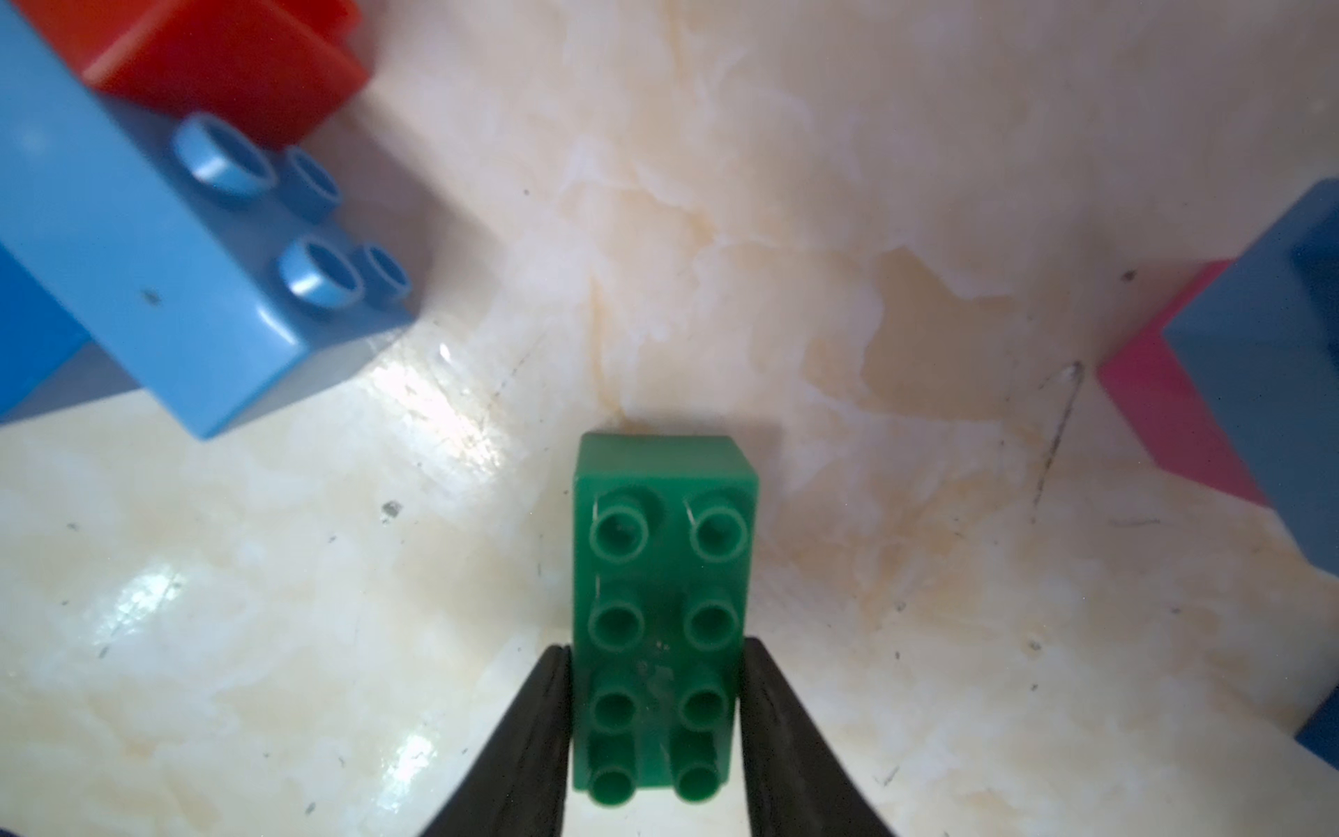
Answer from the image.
If the blue brick at x=202, y=266 tows the green brick at x=662, y=492 behind it, which way is the pair heading in the image, left or right?
(a) left (b) right
Answer:
(a) left
Which edge of the photo, right or left, is the blue brick at x=202, y=266 nearer to?
(a) right (b) left
Answer:
(b) left
Subtracting the camera distance of the blue brick at x=202, y=266 from that of the green brick at x=662, y=492, is the result positive or negative?
(a) negative (b) positive
Answer:
(b) positive
